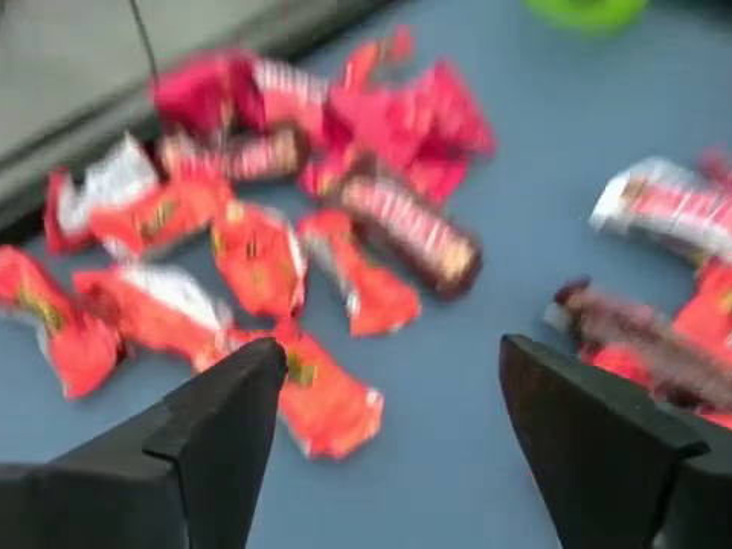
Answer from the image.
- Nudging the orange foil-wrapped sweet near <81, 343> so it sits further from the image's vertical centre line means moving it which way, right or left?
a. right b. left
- b
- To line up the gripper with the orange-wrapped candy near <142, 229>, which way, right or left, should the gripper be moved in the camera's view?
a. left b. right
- a
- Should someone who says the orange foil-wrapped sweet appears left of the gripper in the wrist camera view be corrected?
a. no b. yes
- a
